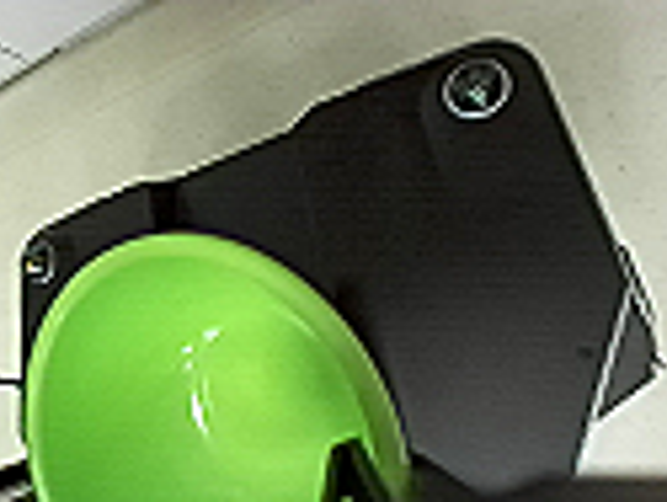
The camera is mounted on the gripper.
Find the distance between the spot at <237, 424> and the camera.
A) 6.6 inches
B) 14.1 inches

A

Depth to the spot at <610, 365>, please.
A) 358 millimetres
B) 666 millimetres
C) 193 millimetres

A

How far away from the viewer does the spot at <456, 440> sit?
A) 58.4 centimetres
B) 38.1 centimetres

B

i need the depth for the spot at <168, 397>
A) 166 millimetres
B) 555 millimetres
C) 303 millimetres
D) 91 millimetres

A

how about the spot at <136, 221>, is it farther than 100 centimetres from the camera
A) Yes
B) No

B

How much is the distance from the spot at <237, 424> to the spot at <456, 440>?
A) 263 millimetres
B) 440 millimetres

A

